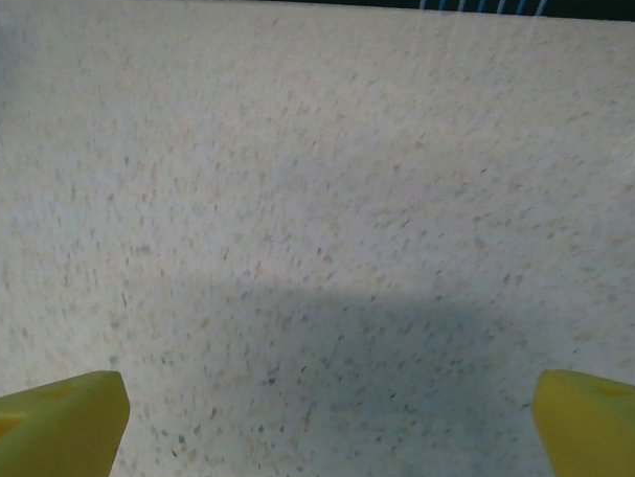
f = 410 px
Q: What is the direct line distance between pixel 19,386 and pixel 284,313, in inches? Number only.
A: 4.8
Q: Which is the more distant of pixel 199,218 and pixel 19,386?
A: pixel 199,218
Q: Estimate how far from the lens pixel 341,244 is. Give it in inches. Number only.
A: 8.9
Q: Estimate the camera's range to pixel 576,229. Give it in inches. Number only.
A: 9.0
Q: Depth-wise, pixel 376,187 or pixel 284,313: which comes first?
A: pixel 284,313
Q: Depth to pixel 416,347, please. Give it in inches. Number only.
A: 7.5
